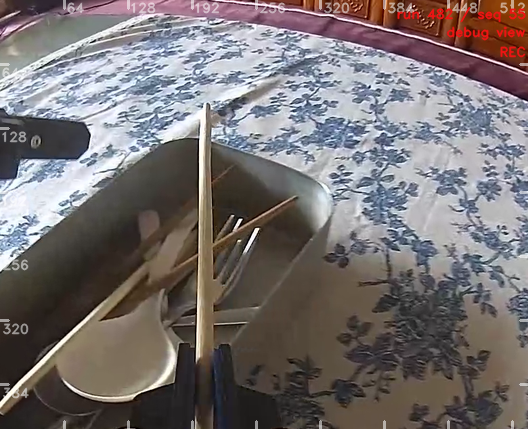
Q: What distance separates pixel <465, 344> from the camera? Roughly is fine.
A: About 0.22 m
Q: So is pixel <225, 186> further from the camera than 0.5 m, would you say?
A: No
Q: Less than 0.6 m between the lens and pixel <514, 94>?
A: No
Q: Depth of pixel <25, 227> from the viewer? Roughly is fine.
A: About 0.28 m
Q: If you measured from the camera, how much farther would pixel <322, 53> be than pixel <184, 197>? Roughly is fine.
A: About 0.27 m
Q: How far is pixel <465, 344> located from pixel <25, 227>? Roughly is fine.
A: About 0.32 m
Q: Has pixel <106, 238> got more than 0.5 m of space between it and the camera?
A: No
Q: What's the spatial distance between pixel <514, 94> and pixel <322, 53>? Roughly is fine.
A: About 0.54 m
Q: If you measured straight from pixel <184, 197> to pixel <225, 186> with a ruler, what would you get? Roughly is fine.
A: About 0.03 m
